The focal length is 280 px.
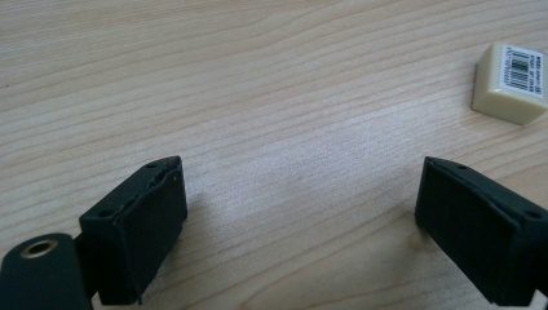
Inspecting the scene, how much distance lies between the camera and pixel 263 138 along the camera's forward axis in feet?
0.38

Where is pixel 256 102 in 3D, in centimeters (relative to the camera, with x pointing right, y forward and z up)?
(-0.8, 12.6, 2.4)

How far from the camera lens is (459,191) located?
71 mm

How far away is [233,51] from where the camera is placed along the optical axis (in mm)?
141

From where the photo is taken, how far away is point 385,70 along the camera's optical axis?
0.443 feet

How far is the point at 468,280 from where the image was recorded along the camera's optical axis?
0.300 feet

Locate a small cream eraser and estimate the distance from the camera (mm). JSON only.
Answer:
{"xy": [511, 83], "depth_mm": 113}

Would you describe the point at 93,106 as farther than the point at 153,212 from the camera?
Yes

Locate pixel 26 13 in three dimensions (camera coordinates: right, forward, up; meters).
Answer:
(-0.137, 0.154, 0.078)

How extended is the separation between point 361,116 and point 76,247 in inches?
4.26

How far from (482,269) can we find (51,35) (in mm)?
205

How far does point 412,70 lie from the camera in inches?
5.31

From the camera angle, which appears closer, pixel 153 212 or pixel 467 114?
pixel 153 212

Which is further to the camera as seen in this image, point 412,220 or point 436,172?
point 412,220

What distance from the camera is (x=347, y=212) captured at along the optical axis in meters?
0.10

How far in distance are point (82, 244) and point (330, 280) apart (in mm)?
71

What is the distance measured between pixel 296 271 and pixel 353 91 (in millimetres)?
82

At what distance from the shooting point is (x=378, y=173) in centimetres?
11.0
